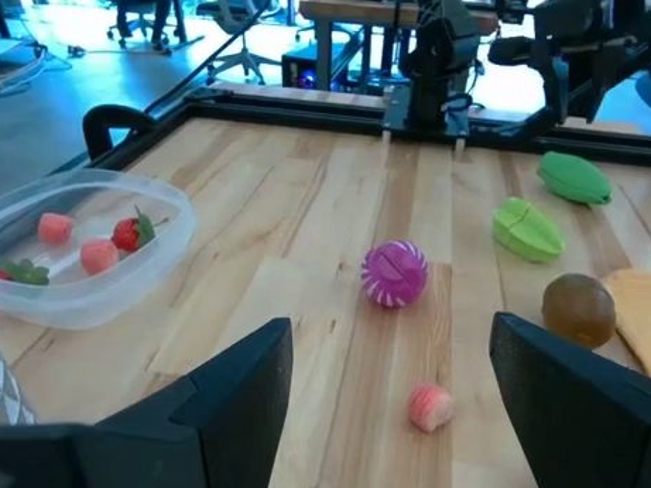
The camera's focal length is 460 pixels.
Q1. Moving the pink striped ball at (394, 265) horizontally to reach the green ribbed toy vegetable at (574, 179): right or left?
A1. right

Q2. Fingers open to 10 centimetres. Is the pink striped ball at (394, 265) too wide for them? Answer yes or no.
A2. No

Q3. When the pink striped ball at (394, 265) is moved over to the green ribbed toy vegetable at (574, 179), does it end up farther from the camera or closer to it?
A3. farther

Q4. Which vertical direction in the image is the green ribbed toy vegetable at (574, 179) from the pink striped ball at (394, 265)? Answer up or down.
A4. up

